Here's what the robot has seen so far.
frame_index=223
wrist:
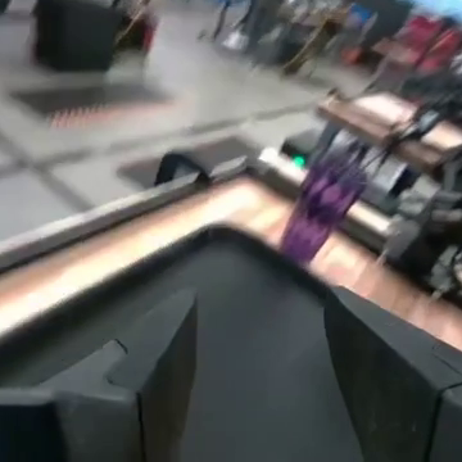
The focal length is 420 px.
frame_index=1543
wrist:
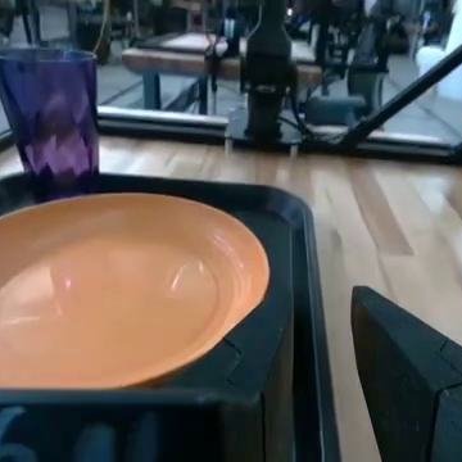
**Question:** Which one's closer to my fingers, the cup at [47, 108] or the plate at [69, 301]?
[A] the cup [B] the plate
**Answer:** B

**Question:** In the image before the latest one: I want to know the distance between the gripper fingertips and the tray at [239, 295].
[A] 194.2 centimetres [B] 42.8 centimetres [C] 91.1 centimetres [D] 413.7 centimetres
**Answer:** B

